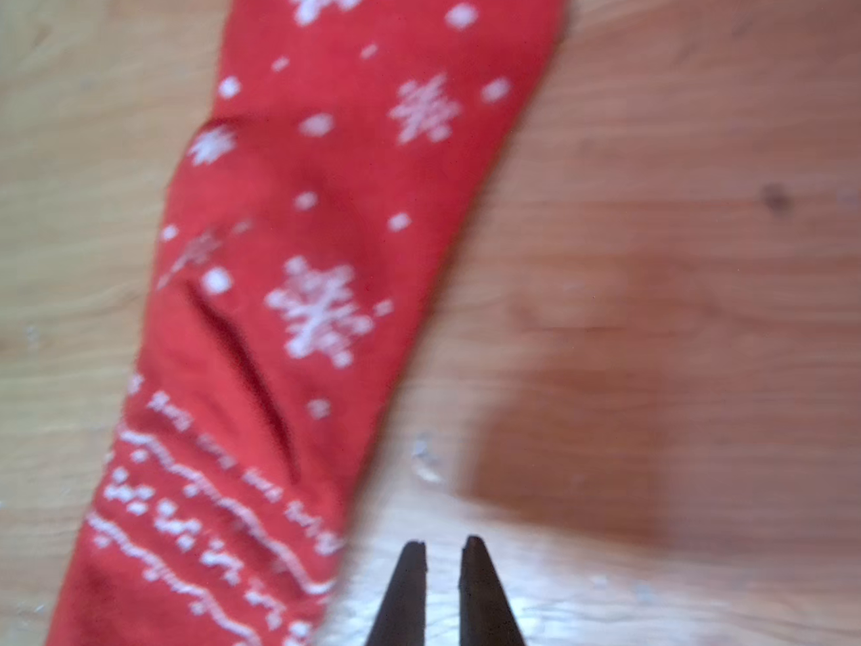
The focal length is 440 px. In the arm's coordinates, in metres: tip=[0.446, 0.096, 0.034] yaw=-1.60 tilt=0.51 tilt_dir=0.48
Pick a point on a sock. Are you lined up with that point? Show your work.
Sock: at (390, 30)
Where the gripper would land: (467, 523)
Gap right in the image ~ -0.014 m
Gap up in the image ~ 0.108 m
Image right, in the arm's axes = (cos(yaw), sin(yaw)) = (cos(-1.60), sin(-1.60)) = (-0.029, -1.000)
Image up, in the arm's axes = (-sin(yaw), cos(yaw)) = (1.000, -0.029)
Move = gap right * image right + gap up * image up = -0.014 * (-0.029, -1.000) + 0.108 * (1.000, -0.029) = (0.108, 0.011) m
New position = tip + move = (0.446, 0.096) + (0.108, 0.011) = (0.554, 0.107) m
Distance to move = sqrt(0.108**2 + 0.011**2) = 0.109 m
Lined up (within 0.02 m)? 0.109 >= 0.02, so no
